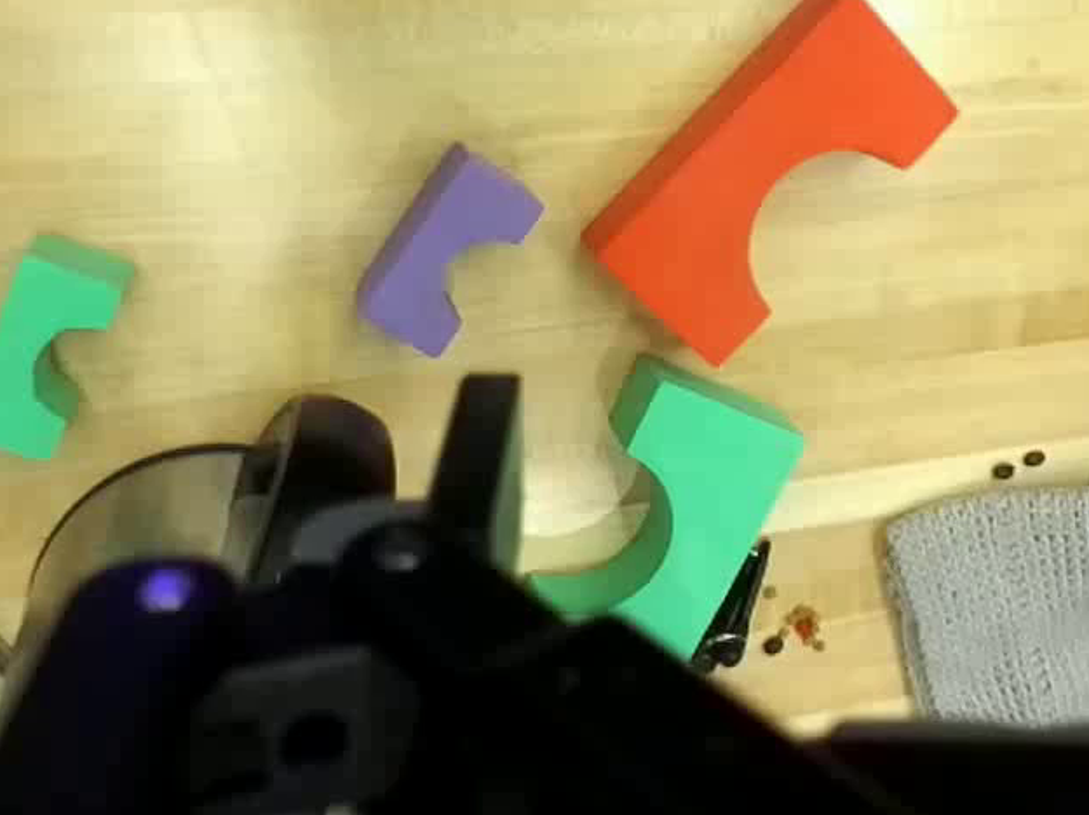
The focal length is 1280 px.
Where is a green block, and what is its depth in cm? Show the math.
Position in the image: (67, 288)
Edges: (1, 448), (85, 247)
Apparent size = sqrt((85 - 1)**2 + (448 - 247)**2) = 218 px
True size ~ 8.1 cm
Depth = focal length * true size / apparent size = 1280 * 8.1 / 218 = 47.6 cm
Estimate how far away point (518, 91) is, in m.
0.533
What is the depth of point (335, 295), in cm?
53.5
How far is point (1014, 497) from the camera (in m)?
0.636
